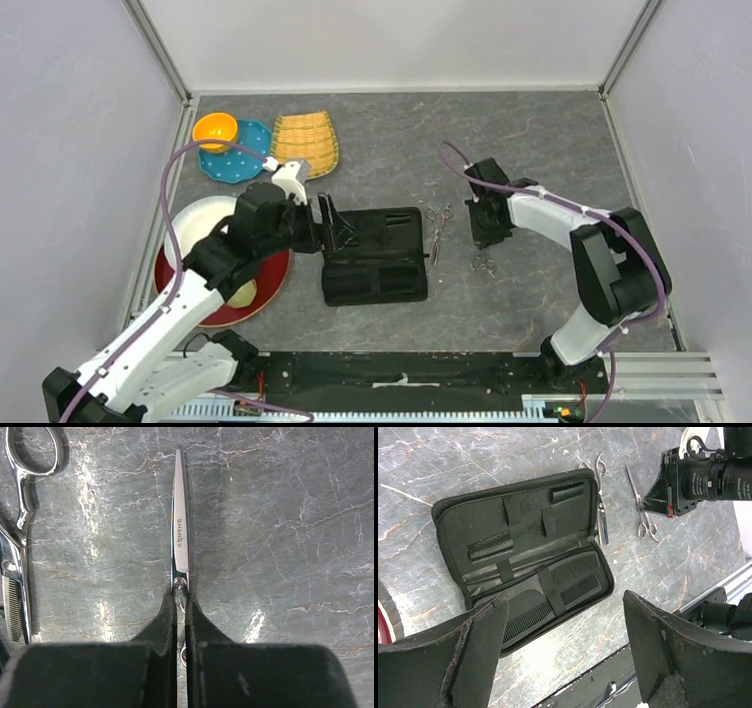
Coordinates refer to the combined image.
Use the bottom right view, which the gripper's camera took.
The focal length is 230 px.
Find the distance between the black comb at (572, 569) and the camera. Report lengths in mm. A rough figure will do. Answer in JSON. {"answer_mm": 357}
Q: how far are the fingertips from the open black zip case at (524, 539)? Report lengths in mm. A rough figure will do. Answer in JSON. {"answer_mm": 183}
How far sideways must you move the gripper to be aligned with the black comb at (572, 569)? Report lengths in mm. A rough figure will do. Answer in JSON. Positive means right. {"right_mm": 8}
